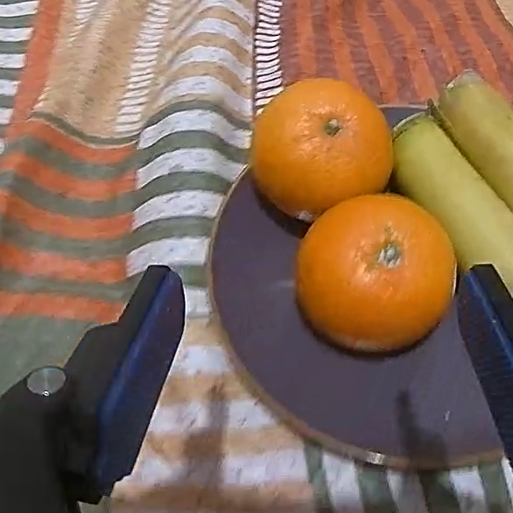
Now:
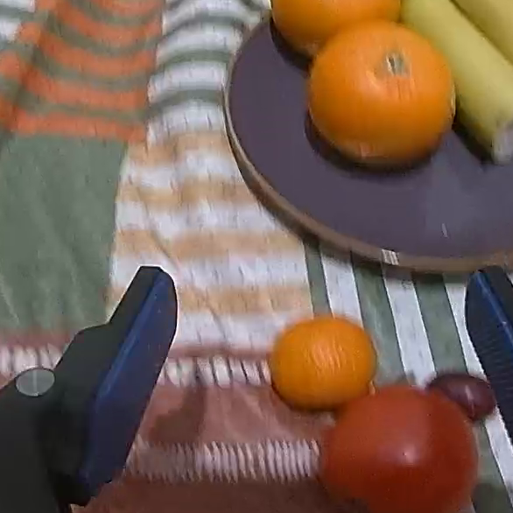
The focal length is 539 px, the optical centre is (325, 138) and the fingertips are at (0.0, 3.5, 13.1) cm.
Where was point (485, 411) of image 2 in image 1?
out of view
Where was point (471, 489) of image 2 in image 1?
out of view
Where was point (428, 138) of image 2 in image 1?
[427, 323]
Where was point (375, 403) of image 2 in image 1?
out of view
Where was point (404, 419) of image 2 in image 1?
out of view
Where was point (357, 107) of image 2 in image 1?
[349, 302]
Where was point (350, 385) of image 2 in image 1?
out of view
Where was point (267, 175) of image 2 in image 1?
[258, 375]
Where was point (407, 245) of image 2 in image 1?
[408, 443]
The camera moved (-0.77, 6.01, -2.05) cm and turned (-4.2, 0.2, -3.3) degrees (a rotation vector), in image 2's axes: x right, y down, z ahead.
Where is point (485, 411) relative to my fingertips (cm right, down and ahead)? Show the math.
Same point in image 1: out of view, so can't triangulate
Depth by eye: about 16.8 cm
Right of the camera: about 5.7 cm
Down from the camera: about 9.8 cm
From the fingertips = (right, down, depth) - fingertips = (5.7, 9.8, 16.8) - (0.0, 3.5, 13.1) = (5.7, 6.3, 3.7) cm
Would closing now pinch that exact spot? no
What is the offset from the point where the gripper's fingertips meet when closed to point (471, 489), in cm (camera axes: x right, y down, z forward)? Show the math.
Same point in image 1: out of view, so can't triangulate
Depth by eye: about 13.3 cm
Right of the camera: about 4.4 cm
Down from the camera: about 10.6 cm
From the fingertips = (right, down, depth) - fingertips = (4.4, 10.6, 13.3) - (0.0, 3.5, 13.1) = (4.4, 7.1, 0.2) cm
Would closing now pinch that exact spot? no
